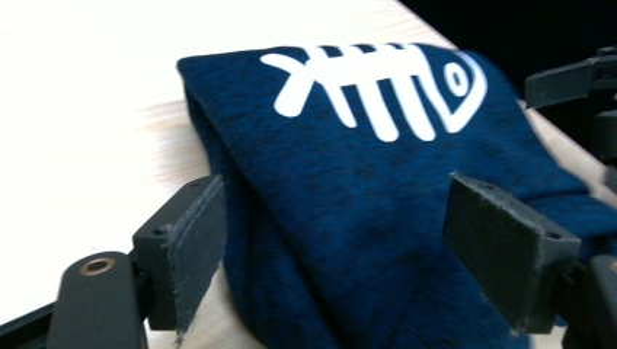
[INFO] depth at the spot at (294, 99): 124 mm
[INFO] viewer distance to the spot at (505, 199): 78 mm
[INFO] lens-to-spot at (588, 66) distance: 215 mm
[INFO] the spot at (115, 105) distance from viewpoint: 152 mm
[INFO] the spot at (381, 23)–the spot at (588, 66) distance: 186 mm
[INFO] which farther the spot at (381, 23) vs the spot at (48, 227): The spot at (381, 23)
